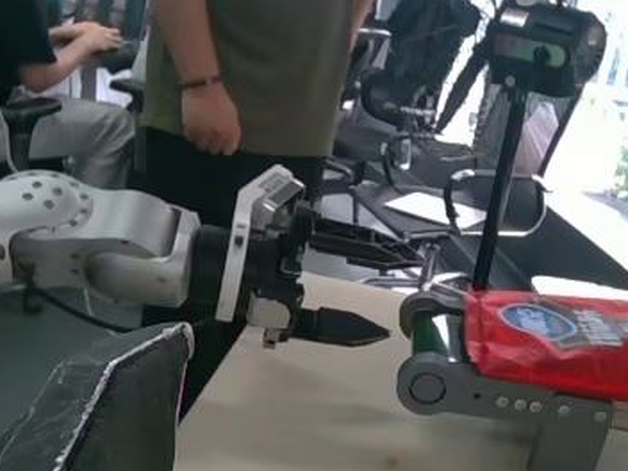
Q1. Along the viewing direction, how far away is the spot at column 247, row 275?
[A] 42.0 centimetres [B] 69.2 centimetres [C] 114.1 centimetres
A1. [A]

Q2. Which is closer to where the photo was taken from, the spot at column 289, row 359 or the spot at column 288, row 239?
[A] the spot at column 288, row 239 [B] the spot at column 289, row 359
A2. [A]

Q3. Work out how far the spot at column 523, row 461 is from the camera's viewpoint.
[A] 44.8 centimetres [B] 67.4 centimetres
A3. [A]

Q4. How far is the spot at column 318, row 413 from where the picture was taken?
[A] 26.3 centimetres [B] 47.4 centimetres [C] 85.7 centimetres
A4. [B]

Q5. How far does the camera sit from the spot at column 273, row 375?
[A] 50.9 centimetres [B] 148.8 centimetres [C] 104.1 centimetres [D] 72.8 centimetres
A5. [A]

